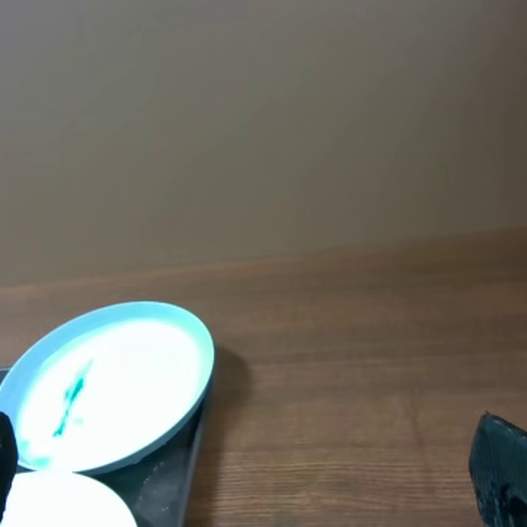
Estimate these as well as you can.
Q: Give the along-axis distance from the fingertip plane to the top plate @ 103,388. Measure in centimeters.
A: 24.9 centimeters.
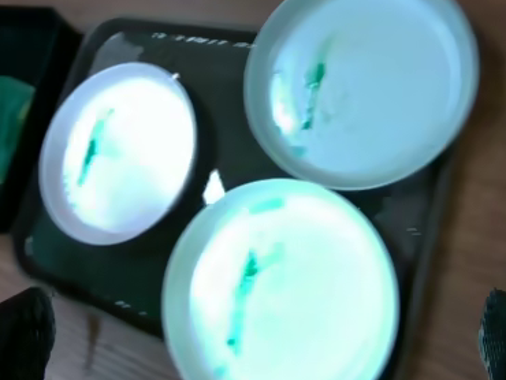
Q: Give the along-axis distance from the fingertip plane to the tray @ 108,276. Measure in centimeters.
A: 26.3 centimeters.
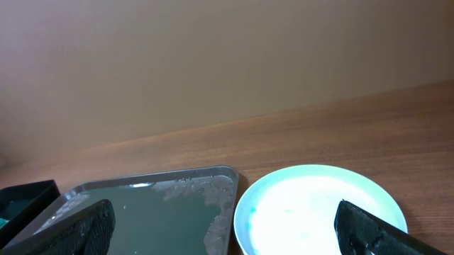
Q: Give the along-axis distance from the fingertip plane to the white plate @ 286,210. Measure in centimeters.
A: 16.7 centimeters.
